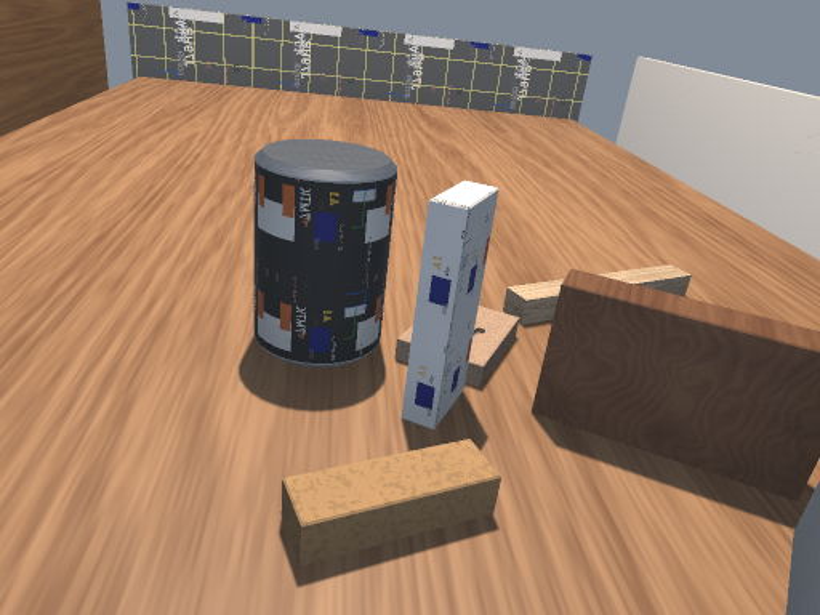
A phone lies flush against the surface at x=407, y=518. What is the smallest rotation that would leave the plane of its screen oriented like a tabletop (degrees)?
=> 90 degrees
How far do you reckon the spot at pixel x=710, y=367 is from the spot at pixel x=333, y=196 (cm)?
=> 19.0 cm
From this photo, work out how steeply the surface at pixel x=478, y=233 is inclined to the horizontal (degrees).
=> 90 degrees
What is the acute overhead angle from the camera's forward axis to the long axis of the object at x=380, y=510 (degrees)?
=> 62 degrees
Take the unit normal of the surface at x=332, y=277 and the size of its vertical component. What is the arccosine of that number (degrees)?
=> 90 degrees
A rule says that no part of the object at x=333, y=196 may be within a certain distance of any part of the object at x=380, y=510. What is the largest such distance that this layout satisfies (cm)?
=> 9.6 cm
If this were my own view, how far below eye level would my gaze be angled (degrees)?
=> 26 degrees
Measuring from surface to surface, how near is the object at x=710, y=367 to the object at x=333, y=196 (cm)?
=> 9.5 cm
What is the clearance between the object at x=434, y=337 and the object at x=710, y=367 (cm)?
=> 3.8 cm
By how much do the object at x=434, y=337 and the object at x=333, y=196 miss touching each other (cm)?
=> 4.0 cm
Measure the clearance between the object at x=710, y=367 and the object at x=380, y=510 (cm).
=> 6.6 cm
